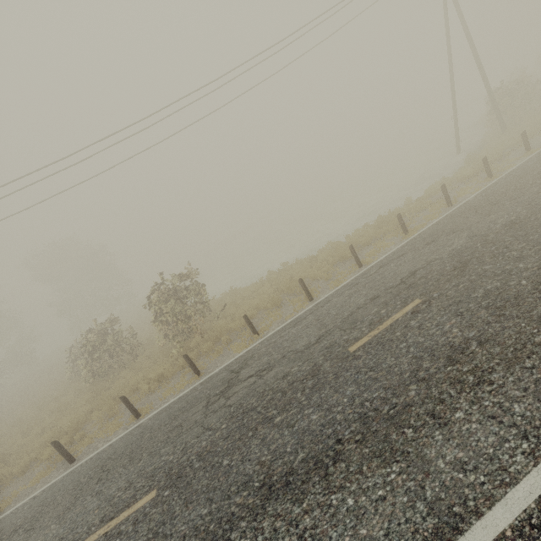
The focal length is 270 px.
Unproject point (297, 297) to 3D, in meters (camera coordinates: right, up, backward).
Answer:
(1.20, -1.20, -11.78)

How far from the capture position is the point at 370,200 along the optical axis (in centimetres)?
2423

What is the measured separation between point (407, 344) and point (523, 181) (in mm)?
8917

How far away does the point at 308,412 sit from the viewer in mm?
5473

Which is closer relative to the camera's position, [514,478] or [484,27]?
[514,478]

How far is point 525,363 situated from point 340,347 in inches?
135

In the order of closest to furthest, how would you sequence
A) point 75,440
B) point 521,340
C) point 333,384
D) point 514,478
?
point 514,478
point 521,340
point 333,384
point 75,440

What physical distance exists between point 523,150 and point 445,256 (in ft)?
35.4

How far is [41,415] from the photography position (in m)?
16.3

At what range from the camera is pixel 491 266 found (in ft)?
21.3

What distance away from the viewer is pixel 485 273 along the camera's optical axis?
21.0 feet

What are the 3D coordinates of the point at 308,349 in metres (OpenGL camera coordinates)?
(1.04, -2.18, -7.46)

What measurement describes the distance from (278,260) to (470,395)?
722 inches

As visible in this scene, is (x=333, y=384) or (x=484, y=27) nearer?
(x=333, y=384)

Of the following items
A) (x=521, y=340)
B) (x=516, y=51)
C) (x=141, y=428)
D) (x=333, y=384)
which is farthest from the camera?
(x=516, y=51)

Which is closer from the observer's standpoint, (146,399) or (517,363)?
(517,363)

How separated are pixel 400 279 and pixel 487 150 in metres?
13.3

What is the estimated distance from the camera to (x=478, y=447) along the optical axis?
11.7ft

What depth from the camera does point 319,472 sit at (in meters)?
4.30

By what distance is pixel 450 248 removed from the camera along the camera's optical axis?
8219 mm

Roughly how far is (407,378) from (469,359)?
3.48ft
